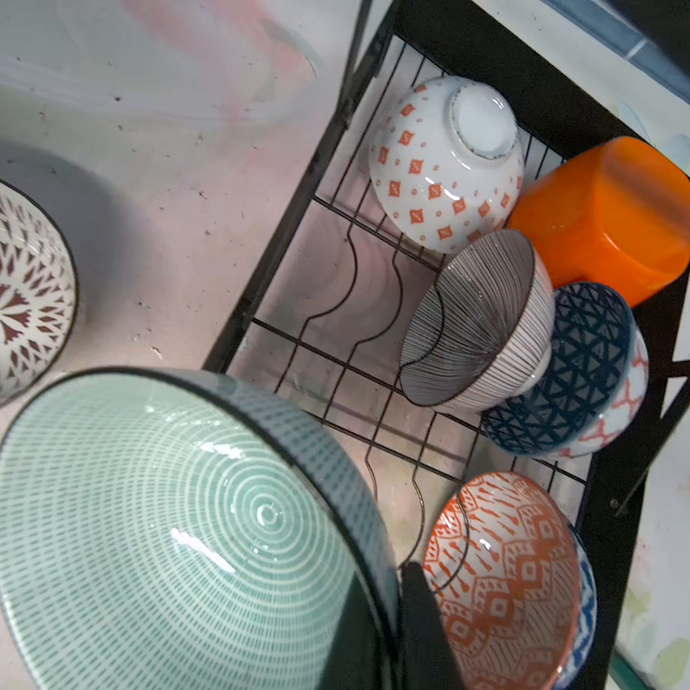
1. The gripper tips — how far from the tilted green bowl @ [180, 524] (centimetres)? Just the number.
7.6
